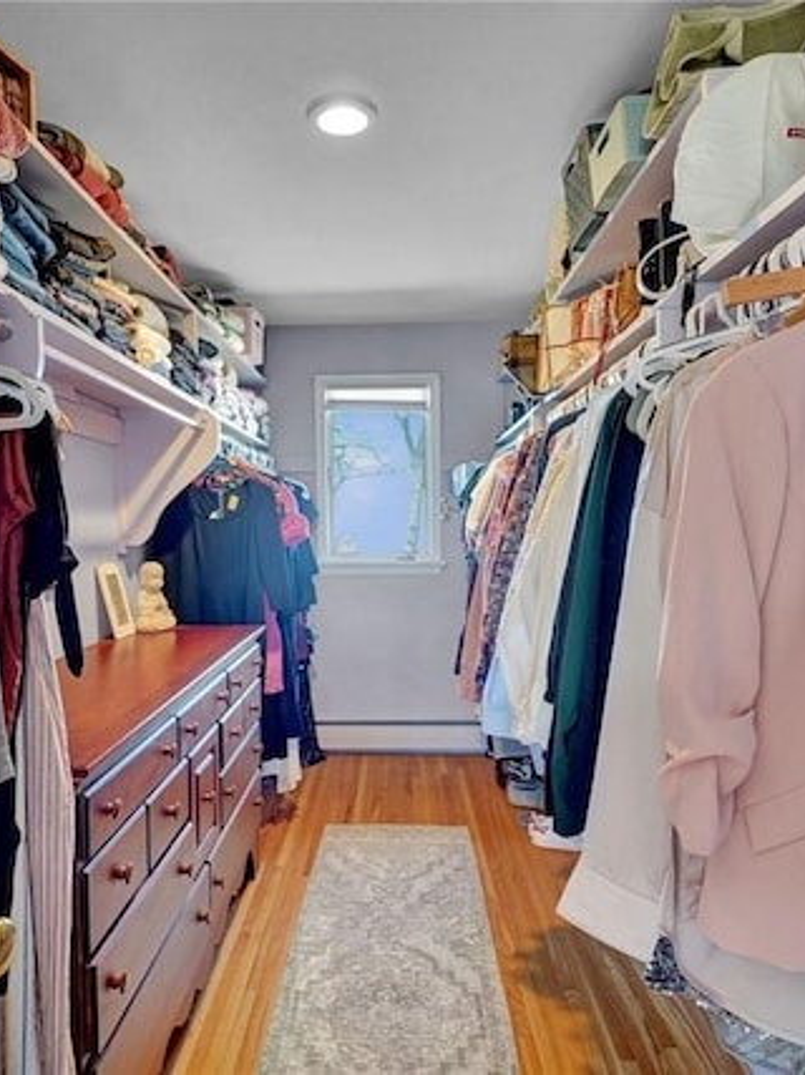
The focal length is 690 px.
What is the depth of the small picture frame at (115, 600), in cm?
238.6
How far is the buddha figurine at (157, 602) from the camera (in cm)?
255.3
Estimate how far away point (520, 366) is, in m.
2.87
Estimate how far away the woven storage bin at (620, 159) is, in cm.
164.3
